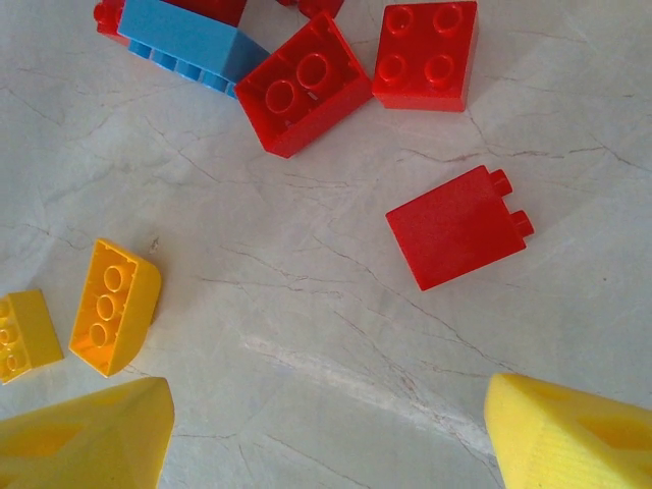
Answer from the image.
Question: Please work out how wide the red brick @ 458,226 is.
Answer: Around 4 cm

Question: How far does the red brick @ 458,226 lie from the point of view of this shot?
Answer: Around 14 cm

